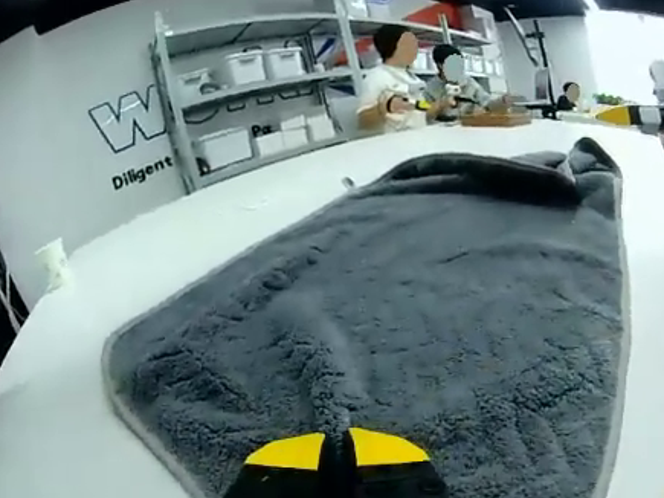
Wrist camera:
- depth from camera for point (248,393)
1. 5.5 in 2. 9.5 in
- 1. 5.5 in
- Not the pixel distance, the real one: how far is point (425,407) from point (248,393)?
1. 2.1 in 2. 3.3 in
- 2. 3.3 in
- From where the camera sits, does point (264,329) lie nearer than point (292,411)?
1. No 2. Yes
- 1. No
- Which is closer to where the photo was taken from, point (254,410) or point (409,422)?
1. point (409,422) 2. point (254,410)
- 1. point (409,422)
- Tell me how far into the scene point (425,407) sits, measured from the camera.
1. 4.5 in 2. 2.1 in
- 1. 4.5 in
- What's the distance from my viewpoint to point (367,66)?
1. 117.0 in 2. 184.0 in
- 1. 117.0 in
